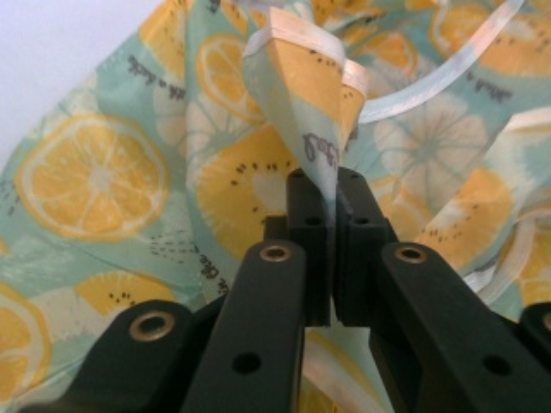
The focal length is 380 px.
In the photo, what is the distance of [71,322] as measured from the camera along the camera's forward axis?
4.59 inches

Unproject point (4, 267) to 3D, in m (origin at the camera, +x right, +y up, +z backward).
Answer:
(-0.085, -0.019, -0.122)

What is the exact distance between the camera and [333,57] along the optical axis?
98 mm

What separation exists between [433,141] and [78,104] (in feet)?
0.455

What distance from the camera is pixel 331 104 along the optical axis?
0.096m

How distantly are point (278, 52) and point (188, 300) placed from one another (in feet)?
0.272

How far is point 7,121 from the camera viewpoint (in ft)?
0.567

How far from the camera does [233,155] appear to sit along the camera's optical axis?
4.92 inches

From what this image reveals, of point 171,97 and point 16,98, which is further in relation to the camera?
point 16,98

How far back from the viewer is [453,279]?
2.62 inches

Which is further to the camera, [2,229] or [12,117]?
[12,117]

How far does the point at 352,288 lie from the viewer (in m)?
0.085

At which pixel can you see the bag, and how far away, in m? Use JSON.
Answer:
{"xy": [315, 110], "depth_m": 0.094}

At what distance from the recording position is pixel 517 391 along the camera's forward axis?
0.044 m

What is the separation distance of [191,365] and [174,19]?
0.149 metres

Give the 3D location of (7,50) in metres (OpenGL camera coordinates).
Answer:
(-0.132, 0.077, -0.191)

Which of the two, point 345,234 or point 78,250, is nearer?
point 345,234
